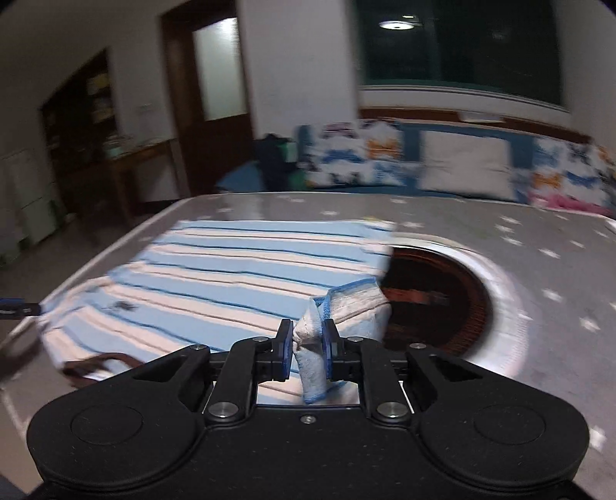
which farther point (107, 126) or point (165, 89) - point (107, 126)
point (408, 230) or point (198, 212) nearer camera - point (408, 230)
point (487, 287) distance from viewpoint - 30.7 centimetres
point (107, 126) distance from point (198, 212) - 338.5 centimetres
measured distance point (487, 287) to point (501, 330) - 7.5 centimetres
